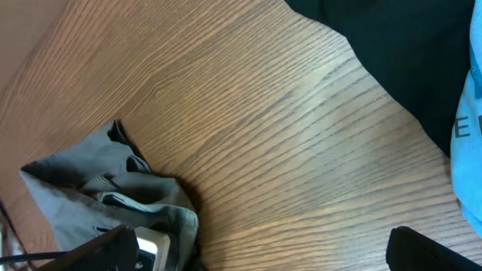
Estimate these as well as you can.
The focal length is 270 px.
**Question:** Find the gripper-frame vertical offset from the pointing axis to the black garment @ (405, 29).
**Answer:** Viewed through the wrist-mounted camera, the black garment @ (405, 29) is displaced vertically from the gripper's boresight by 6.4 cm up.

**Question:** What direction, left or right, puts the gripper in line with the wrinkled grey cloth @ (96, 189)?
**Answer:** Relative to my fingers, the wrinkled grey cloth @ (96, 189) is on my left.

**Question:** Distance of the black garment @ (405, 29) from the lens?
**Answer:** The distance from the camera to the black garment @ (405, 29) comes out to 20.0 cm.

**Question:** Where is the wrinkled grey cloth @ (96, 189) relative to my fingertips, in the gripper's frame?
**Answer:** Measured from the fingertips in the gripper frame, the wrinkled grey cloth @ (96, 189) lies 25.1 cm to the left, 16.3 cm down and 26.3 cm forward.

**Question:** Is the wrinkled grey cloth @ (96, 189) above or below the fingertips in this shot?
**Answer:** The wrinkled grey cloth @ (96, 189) appears above the fingertips in the shot.

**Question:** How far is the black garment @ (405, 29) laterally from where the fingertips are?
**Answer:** The off-center distance of the black garment @ (405, 29) from the gripper centerline is 10.7 cm to the right.

